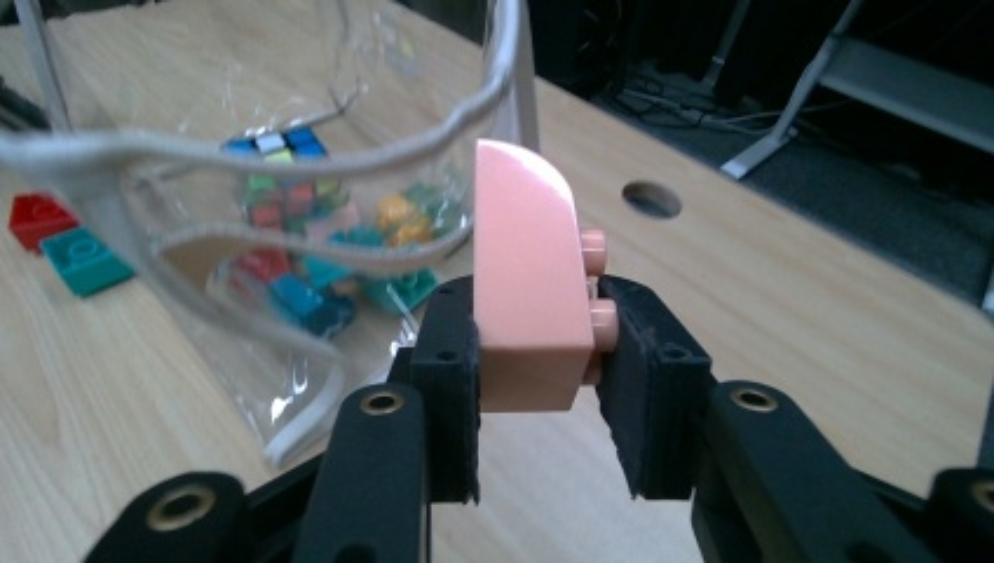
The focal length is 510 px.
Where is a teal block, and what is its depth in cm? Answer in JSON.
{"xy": [87, 266], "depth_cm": 27.5}
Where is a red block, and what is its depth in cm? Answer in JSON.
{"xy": [38, 219], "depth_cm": 29.7}
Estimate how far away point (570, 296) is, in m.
0.088
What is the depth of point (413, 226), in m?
0.321
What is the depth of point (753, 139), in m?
1.805
